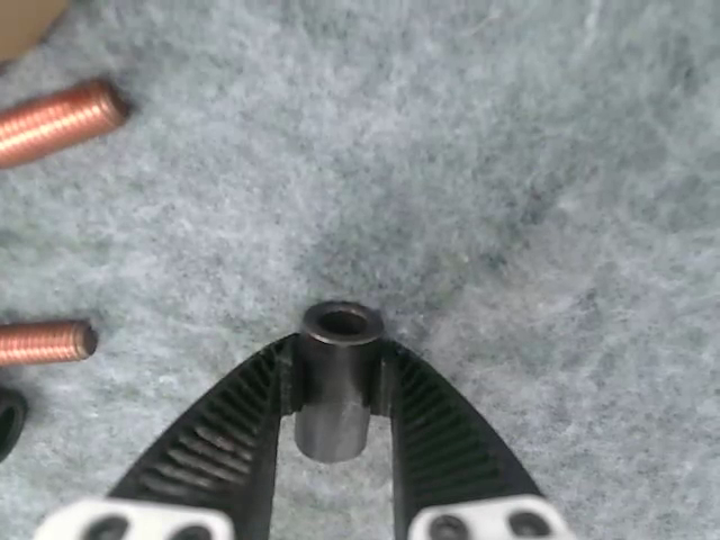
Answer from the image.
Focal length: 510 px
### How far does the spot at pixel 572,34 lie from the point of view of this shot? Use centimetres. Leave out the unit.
9.6

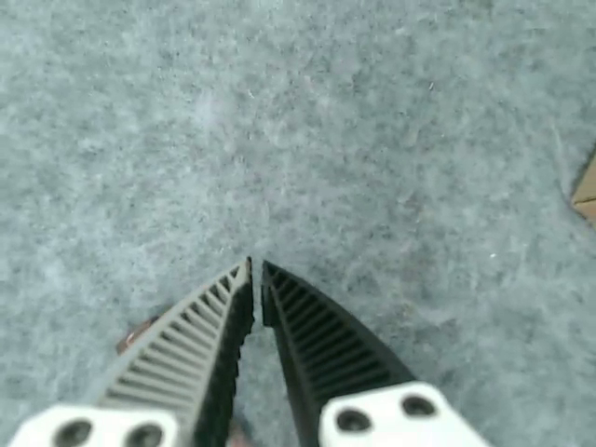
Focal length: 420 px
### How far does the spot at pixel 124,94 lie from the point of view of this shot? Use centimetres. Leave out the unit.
16.0

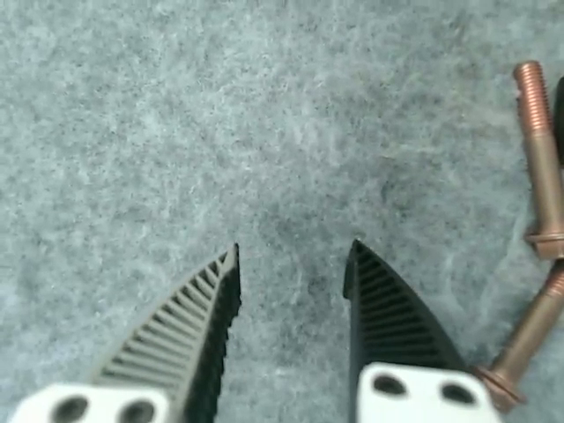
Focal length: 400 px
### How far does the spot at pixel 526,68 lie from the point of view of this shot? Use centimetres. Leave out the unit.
15.3

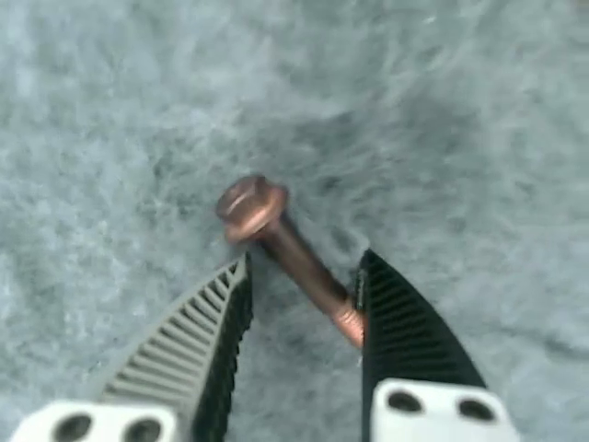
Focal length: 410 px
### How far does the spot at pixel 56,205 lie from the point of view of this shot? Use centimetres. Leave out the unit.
10.6

